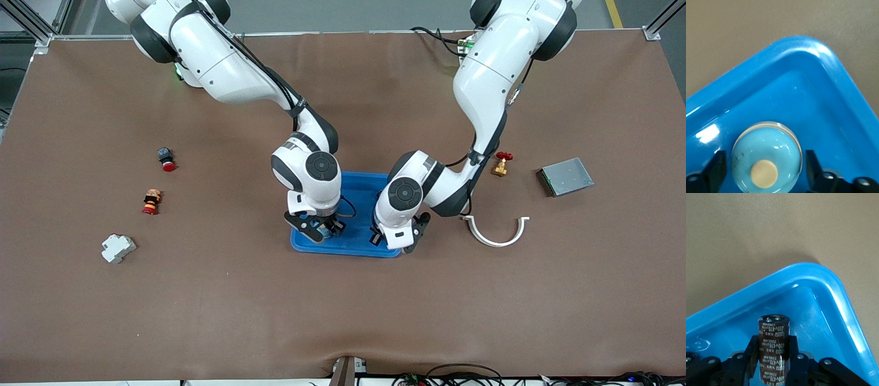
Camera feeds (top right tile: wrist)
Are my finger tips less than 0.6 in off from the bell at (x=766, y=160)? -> No
